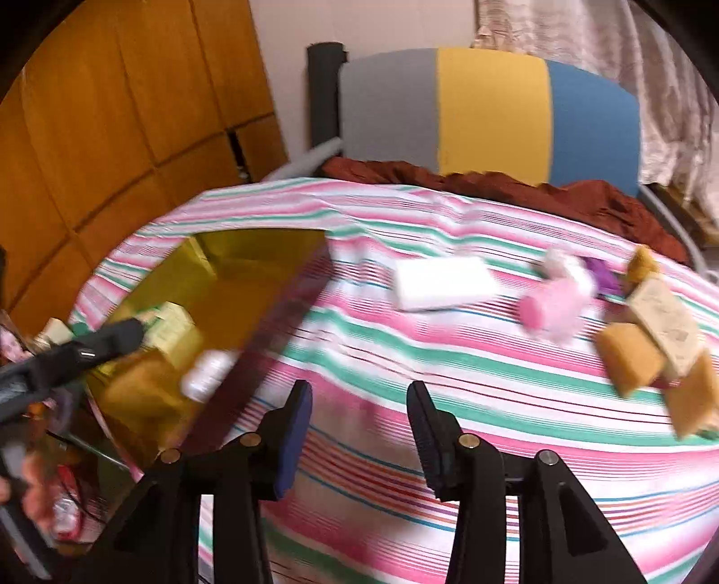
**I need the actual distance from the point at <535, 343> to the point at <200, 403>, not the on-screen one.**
~26.0 cm

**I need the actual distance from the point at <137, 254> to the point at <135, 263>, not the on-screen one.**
~6.0 cm

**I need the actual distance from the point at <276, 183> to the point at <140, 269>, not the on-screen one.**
~36.5 cm

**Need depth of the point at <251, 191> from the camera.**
Close to 58.1 cm.

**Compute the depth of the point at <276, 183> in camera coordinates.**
It's roughly 57.3 cm from the lens.

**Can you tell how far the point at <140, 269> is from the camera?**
Maybe 44.6 cm.

